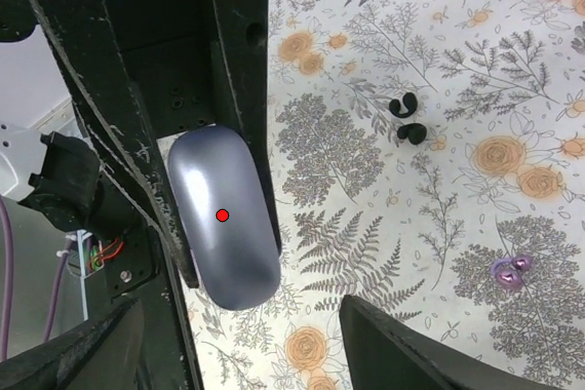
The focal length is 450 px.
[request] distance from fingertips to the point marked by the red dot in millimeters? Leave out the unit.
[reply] 34
